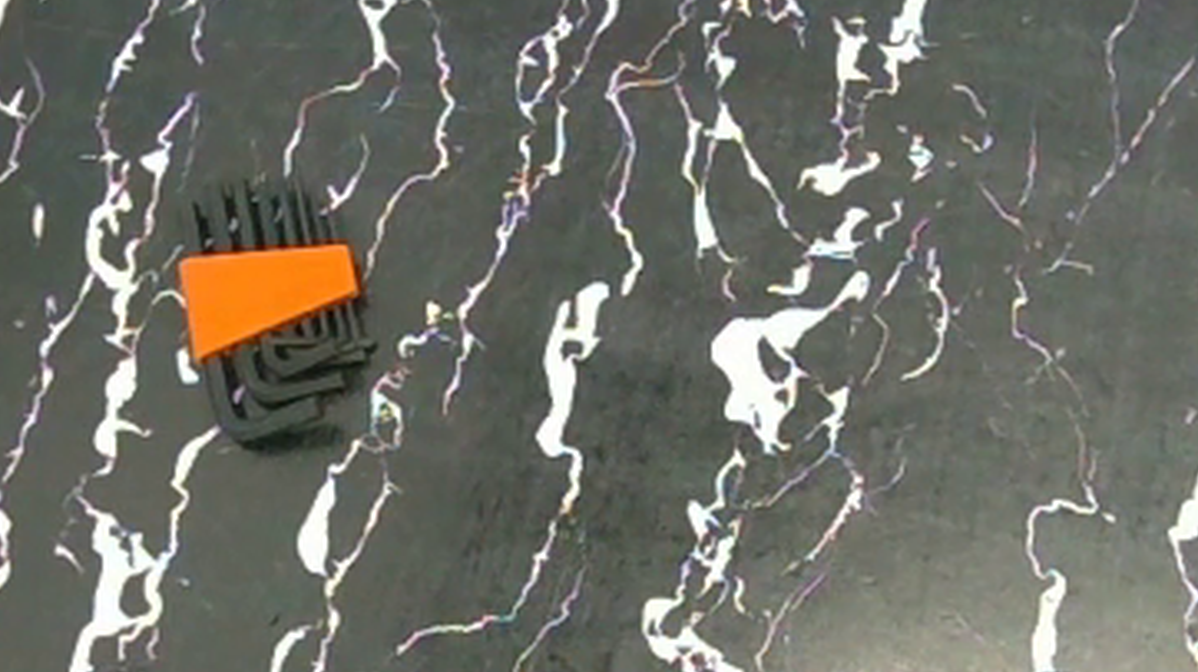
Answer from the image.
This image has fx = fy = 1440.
Edge to edge, the orange wedge spans 5 cm.
From where the picture was taken, the orange wedge is about 40 cm away.
